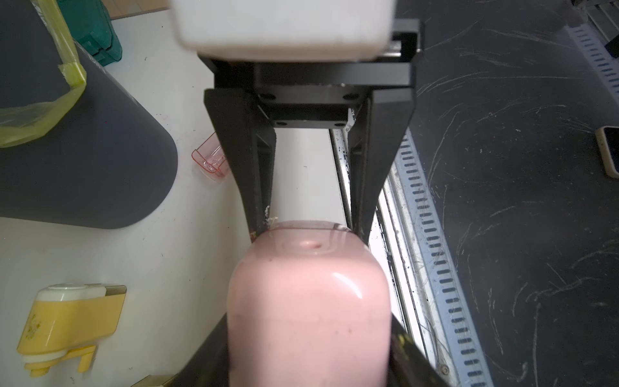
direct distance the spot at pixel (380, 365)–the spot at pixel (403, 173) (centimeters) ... 31.9
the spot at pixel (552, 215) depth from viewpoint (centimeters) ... 31.0
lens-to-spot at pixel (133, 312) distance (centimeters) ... 31.3
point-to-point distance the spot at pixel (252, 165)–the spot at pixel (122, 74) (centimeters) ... 54.5
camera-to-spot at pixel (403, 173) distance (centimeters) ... 34.5
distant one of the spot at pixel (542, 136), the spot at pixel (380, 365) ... spot at pixel (542, 136)
